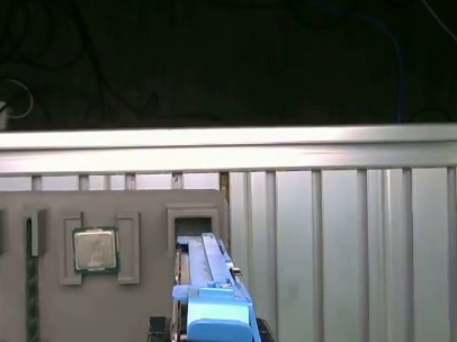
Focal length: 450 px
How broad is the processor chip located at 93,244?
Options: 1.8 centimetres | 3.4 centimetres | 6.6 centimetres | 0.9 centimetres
3.4 centimetres
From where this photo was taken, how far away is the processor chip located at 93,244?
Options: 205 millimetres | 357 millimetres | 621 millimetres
357 millimetres
